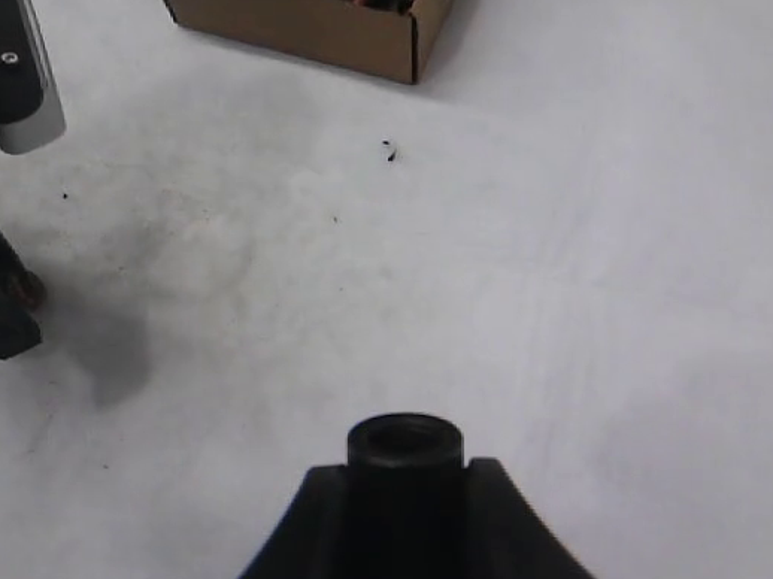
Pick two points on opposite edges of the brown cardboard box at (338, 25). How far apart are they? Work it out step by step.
Physical size ~ 14.6 cm
Edge pixels: (181, 25), (440, 25)
Size in pixels = 440 - 181 = 259 px
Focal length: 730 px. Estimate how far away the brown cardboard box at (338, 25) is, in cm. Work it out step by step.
Distance = focal length * physical size / size in pixels = 730 * 14.6 / 259 = 41.2 cm
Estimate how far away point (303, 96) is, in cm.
39.4
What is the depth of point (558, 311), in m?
0.341
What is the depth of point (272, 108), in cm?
39.2
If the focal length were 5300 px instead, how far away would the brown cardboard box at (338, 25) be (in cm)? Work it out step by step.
Distance = focal length * physical size / size in pixels = 5300 * 14.6 / 259 = 298.8 cm
